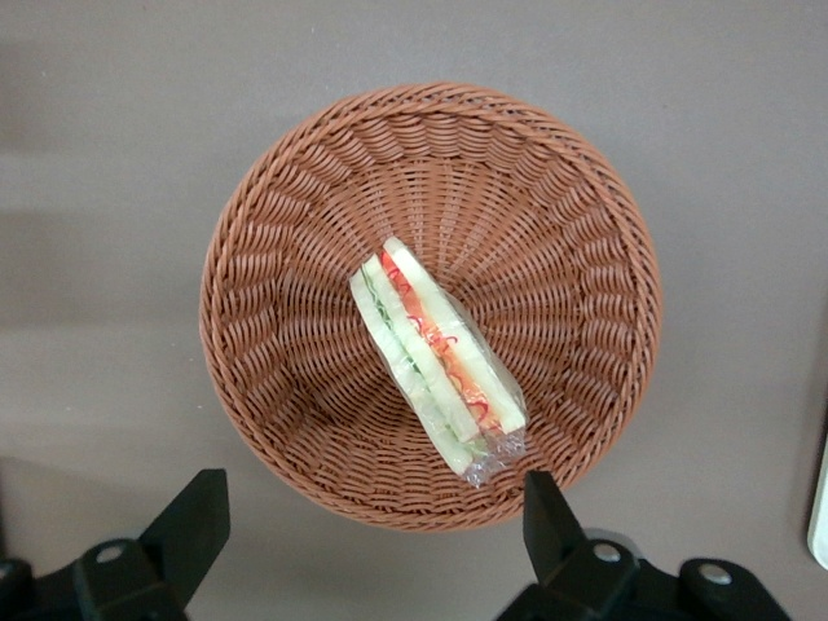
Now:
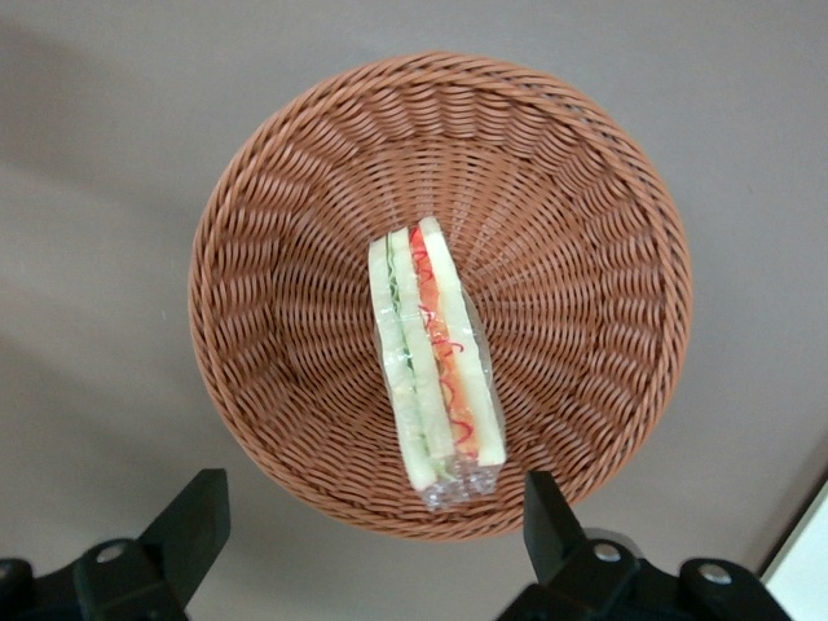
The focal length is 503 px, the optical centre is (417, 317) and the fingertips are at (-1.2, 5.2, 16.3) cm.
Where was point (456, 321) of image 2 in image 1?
[443, 317]
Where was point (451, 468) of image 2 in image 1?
[481, 445]
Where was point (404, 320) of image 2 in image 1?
[399, 333]
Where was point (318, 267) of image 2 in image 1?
[314, 304]
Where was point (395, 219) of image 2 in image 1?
[363, 250]
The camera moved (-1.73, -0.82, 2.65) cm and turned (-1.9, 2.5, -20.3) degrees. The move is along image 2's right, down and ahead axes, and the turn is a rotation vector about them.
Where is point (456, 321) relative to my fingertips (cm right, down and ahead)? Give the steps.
In image 1: (443, 317)
Lens distortion: small
With the camera's turn undone = (443, 317) rotated by (1.9, -2.5, 20.3) degrees = (423, 306)
Disparity in x = 423 - 456 = -33 px
Pixels from centre = 423 - 417 = 6 px
Depth = (focal length * move right - pixels from centre * move ahead) / disparity = (503 * (-1.73) - 6 * 2.65) / (-33) = (-870.19 - 15.9) / (-33) = -886.09 / (-33) = 26.9 cm
Right of the camera = (x - centre x) * depth / focal length = (456 - 417) * 26.9 / 503 = 2.1 cm
Down from the camera = (y - centre y) * depth / focal length = (321 - 317) * 26.9 / 503 = 0.2 cm
From the fingertips = (right, down, depth) - fingertips = (2.1, 0.2, 26.9) - (-1.2, 5.2, 16.3) = (3.3, -5.0, 10.6) cm
Between the fingers? no
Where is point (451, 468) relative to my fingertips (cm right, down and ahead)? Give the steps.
In image 1: (481, 445)
Lens distortion: small
With the camera's turn undone = (481, 445) rotated by (1.9, -2.5, 20.3) degrees = (414, 438)
Disparity in x = 414 - 451 = -37 px
Pixels from centre = 414 - 417 = -3 px
Depth = (focal length * move right - pixels from centre * move ahead) / disparity = (503 * (-1.73) - (-3) * 2.65) / (-37) = (-870.19 - (-7.95)) / (-37) = -862.24 / (-37) = 23.3 cm
Right of the camera = (x - centre x) * depth / focal length = (451 - 417) * 23.3 / 503 = 1.6 cm
Down from the camera = (y - centre y) * depth / focal length = (468 - 317) * 23.3 / 503 = 7.0 cm
From the fingertips = (right, down, depth) - fingertips = (1.6, 7.0, 23.3) - (-1.2, 5.2, 16.3) = (2.8, 1.8, 7.0) cm
Between the fingers? no
